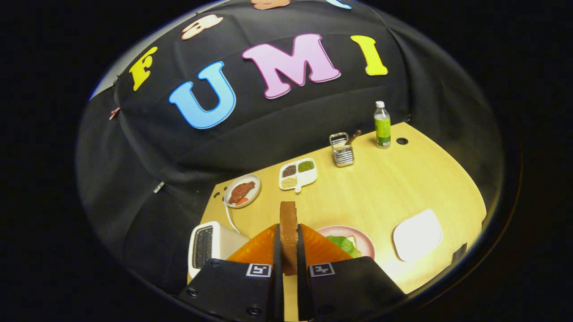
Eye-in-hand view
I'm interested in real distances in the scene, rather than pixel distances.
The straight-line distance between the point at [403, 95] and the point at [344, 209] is 30.2 inches.
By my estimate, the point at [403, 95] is 20.8 inches from the camera.
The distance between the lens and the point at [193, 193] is 34.1 inches.
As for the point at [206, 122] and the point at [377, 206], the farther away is the point at [206, 122].
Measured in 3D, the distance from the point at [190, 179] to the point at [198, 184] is 3.0 inches.
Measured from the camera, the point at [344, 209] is 15.6 inches away.
